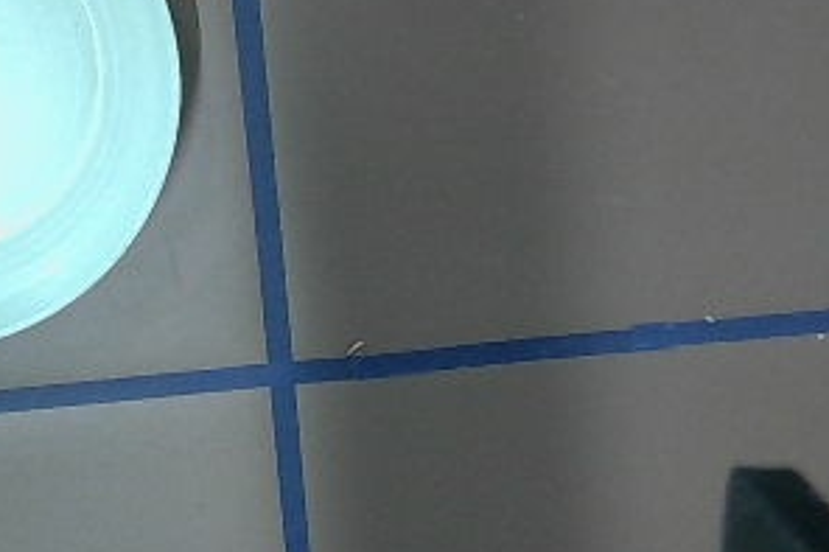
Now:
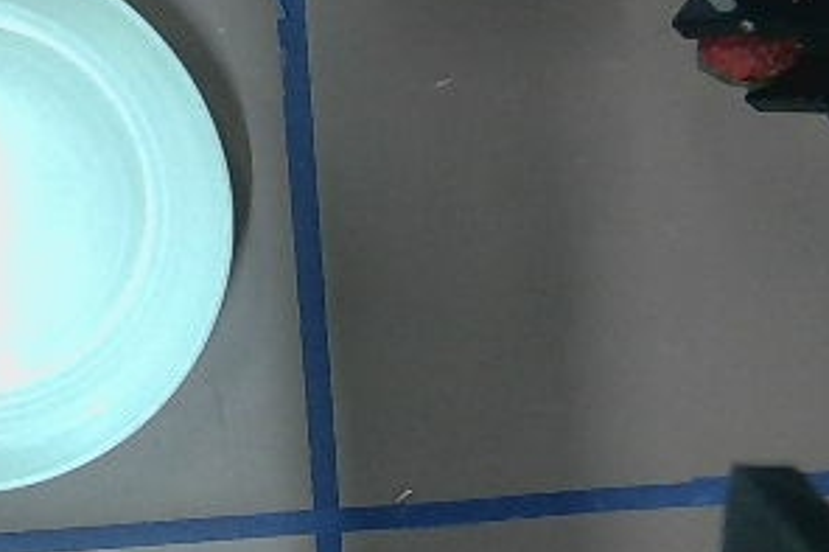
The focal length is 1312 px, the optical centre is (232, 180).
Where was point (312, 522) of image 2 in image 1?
[267, 375]
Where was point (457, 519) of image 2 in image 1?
[408, 370]
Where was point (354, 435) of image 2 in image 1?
[306, 290]
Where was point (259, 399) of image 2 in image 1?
[212, 257]
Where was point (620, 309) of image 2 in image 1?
[561, 161]
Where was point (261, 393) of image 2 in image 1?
[215, 251]
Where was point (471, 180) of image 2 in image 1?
[414, 37]
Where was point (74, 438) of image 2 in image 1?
[33, 296]
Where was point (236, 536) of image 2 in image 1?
[195, 391]
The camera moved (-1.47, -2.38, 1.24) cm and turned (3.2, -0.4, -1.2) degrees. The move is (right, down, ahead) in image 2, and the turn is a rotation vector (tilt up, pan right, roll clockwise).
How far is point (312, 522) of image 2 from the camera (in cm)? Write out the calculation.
Match in image 1: (267, 375)
Lens distortion: small
With the camera's turn undone = (267, 375) rotated by (-3.2, 0.4, 1.2) degrees = (272, 451)
Disparity in y = 451 − 522 = -71 px
Pixels from centre = 451 − 180 = 271 px
Depth = (focal length × move down − pixels from centre × move ahead) / disparity = (1312 × (-2.38) − 271 × 1.24) / (-71) = (-3122.56 − 336.04) / (-71) = -3458.6 / (-71) = 48.7 cm
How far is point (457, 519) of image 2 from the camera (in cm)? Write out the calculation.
Match in image 1: (408, 370)
Lens distortion: small
With the camera's turn undone = (408, 370) rotated by (-3.2, 0.4, 1.2) degrees = (414, 450)
Disparity in y = 450 − 519 = -69 px
Pixels from centre = 450 − 180 = 270 px
Depth = (focal length × move down − pixels from centre × move ahead) / disparity = (1312 × (-2.38) − 270 × 1.24) / (-69) = (-3122.56 − 334.8) / (-69) = -3457.36 / (-69) = 50.1 cm
